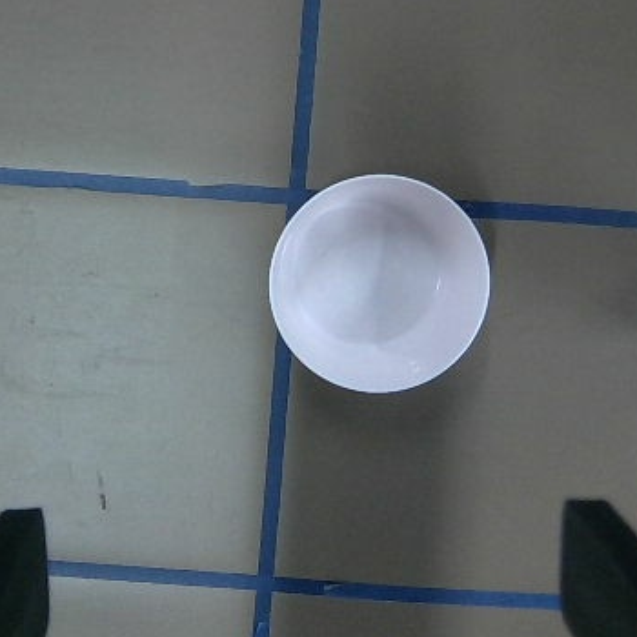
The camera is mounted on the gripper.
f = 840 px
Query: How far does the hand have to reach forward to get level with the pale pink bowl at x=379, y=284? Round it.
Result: 34 cm
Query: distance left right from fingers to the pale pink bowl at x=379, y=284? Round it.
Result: 7 cm right
